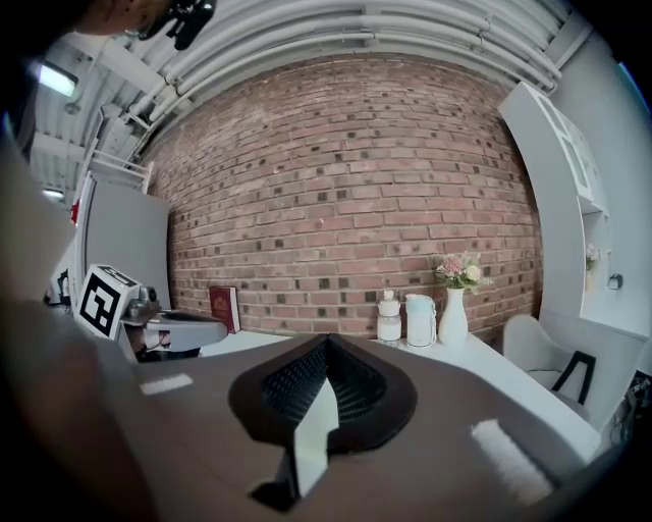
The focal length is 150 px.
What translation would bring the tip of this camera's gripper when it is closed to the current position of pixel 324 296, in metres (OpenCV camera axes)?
(-0.011, 0.096, 0.489)

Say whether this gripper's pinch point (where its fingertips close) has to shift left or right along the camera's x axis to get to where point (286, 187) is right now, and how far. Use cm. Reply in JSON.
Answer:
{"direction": "left", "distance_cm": 17.6}

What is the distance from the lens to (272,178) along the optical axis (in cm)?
63.1

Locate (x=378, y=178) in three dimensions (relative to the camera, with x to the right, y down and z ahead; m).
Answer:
(0.196, -0.317, 0.560)

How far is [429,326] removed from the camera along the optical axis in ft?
1.346

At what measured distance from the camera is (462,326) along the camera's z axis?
38.3 centimetres

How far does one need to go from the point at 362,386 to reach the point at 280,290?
611 millimetres

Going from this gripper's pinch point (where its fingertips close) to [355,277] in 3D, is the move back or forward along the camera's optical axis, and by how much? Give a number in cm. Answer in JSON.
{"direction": "forward", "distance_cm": 47.1}

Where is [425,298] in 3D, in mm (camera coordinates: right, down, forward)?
(307, 127, 439)

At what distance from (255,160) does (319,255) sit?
579 mm

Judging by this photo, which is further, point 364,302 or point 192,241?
point 192,241

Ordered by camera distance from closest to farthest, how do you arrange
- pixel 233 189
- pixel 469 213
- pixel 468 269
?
pixel 468 269 < pixel 469 213 < pixel 233 189

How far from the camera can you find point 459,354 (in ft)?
1.130

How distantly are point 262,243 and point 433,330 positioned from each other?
2.370 ft

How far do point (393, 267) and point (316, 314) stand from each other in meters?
0.355

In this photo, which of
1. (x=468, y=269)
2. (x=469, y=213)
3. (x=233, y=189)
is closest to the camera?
(x=468, y=269)

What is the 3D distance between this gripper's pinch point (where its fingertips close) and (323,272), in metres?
0.490

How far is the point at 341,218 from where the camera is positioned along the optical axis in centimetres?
58.4

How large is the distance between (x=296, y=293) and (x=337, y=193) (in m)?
0.435

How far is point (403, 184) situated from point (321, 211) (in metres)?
0.350

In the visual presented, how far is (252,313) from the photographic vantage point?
64.8cm

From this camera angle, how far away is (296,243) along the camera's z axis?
0.612m

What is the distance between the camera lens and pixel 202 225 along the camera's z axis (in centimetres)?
70.0

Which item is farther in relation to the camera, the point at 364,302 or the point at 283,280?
the point at 283,280

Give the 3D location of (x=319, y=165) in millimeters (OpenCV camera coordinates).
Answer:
(-42, -394, 597)

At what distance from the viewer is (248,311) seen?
25.65 inches
